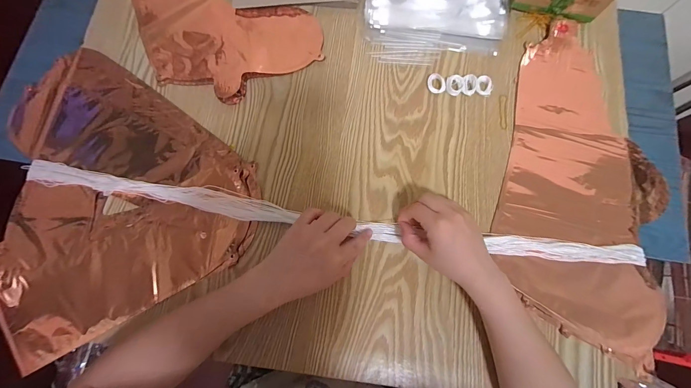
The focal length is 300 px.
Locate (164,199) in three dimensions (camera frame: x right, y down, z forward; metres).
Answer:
(-0.235, 0.007, 0.389)

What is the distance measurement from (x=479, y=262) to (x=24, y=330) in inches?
20.46

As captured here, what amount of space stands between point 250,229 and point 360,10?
1.208 ft

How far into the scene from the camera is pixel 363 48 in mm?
452

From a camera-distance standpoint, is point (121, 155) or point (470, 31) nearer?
point (121, 155)

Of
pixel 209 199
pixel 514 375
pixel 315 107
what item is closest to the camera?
pixel 514 375

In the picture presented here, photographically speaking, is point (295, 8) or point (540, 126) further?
point (295, 8)

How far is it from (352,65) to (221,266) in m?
0.33

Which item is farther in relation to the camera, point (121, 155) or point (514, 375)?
point (121, 155)

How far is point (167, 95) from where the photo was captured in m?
0.43

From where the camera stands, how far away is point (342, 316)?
0.36 metres

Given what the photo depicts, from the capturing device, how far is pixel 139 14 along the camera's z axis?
1.527ft

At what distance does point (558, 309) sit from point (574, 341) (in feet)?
0.13

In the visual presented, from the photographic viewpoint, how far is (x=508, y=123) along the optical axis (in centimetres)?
42.6

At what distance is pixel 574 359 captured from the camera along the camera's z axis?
0.36m

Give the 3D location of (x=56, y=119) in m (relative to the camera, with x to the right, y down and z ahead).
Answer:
(-0.407, -0.105, 0.422)

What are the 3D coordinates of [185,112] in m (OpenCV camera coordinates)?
(-0.225, -0.115, 0.422)

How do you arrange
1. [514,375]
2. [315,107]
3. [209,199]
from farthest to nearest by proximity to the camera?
[315,107] > [209,199] > [514,375]

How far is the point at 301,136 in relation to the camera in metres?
0.42

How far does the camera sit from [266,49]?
17.51 inches

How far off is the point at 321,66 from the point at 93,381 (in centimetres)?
45.0

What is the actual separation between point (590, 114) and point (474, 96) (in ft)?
0.53

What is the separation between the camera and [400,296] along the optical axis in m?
0.37
